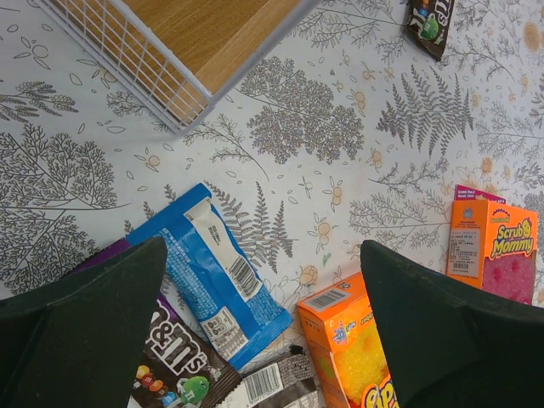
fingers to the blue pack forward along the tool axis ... 28 mm
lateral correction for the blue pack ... left
